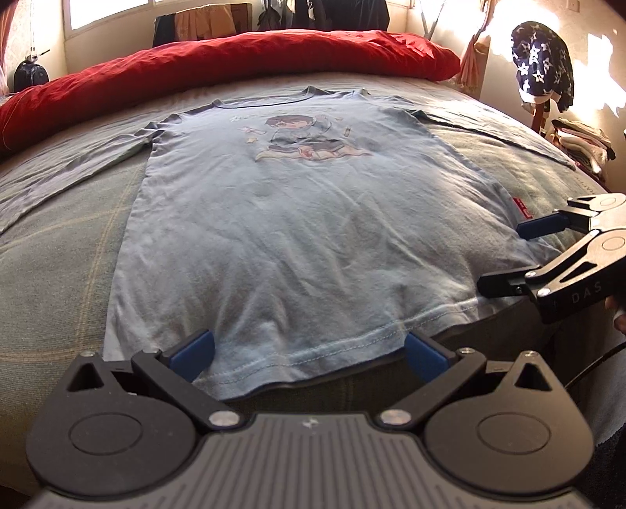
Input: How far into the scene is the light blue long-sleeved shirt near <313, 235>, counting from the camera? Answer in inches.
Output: About 7.9 in.
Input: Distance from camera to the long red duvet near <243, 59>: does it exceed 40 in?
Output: No.
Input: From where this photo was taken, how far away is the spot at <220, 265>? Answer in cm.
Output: About 17.9 cm.
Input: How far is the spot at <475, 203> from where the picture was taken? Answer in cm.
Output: About 24.6 cm.
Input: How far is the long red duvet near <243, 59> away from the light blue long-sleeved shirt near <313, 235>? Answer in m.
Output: About 0.726 m.
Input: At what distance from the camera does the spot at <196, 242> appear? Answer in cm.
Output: About 19.3 cm.
